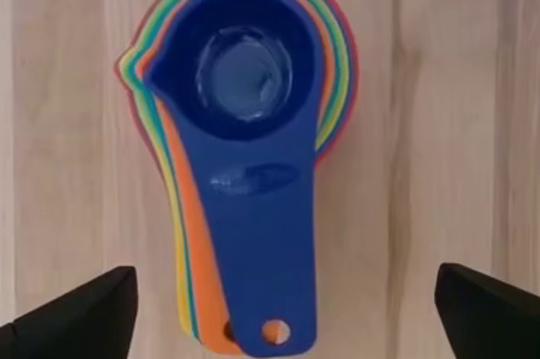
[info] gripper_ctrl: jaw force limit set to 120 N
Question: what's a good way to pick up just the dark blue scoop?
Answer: grip it by the sides of its handle and lift gently so the other scoops don't come along.

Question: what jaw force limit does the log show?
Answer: the log shows a jaw force limit of 120 N.

Question: To center the gripper's aim on the dark blue cup at (244, 75), which vertical direction in the camera picture?
Answer: In the wrist camera image, pointing straight at the dark blue cup at (244, 75) requires the gripper to move up.

Question: Does the TCP fall short of the dark blue cup at (244, 75) after 0.2 m along its heading?
Answer: no

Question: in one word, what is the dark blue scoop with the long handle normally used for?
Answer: measuring

Question: Give me the side offset to the dark blue cup at (244, 75), measured from the fingertips.
Answer: Relative to the jaws, the side-to-side position of the dark blue cup at (244, 75) is 0.012 m to the left.

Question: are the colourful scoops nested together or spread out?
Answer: they're nested together in a stack.

